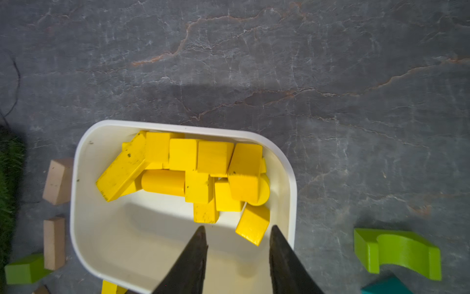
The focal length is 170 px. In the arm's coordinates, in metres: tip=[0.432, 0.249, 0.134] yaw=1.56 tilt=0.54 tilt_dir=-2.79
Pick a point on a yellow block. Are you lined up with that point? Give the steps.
Yellow block: at (252, 227)
Where the gripper would land: (251, 201)
Gap right in the image ≈ -0.001 m
Gap up in the image ≈ -0.030 m
Image right, in the arm's axes = (cos(yaw), sin(yaw)) = (cos(1.56), sin(1.56)) = (0.011, 1.000)
Image up, in the arm's axes = (-sin(yaw), cos(yaw)) = (-1.000, 0.011)
Move = gap right * image right + gap up * image up = -0.001 * (0.011, 1.000) + (-0.030) * (-1.000, 0.011) = (0.030, -0.001) m
Goal = tip + move = (0.432, 0.249) + (0.030, -0.001) = (0.462, 0.248) m
Distance to move = sqrt(0.030^2 + (-0.001)^2) = 0.030 m
Lined up (within 0.02 m)? 0.030 >= 0.02, so no
